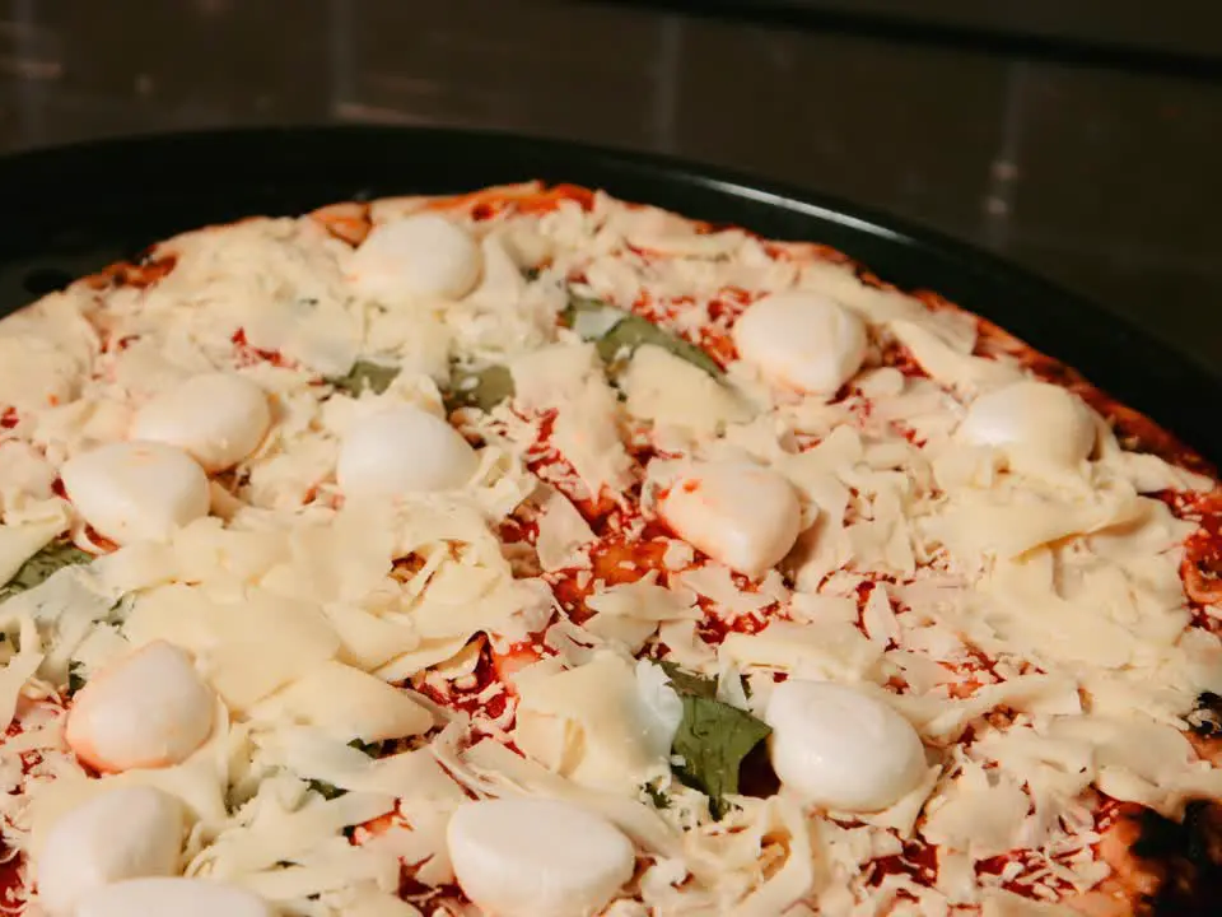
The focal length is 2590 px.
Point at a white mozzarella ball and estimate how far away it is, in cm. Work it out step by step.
Position in the image: (842, 746)
Edge pixels: (764, 710), (918, 782)
Apparent span = sqrt((918 - 764)^2 + (782 - 710)^2) = 170 px
Physical span ≈ 2.5 cm
Depth = focal length * physical span / apparent span = 2590 * 2.5 / 170 = 38.1 cm
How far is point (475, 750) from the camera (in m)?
0.392
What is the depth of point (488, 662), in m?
0.412
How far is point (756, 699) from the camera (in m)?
0.401
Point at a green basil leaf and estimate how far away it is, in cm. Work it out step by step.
Position in the image: (710, 739)
Edge pixels: (696, 676), (727, 810)
Apparent span = sqrt((727 - 696)^2 + (810 - 676)^2) = 138 px
Physical span ≈ 2.1 cm
Depth = focal length * physical span / apparent span = 2590 * 2.1 / 138 = 39.4 cm
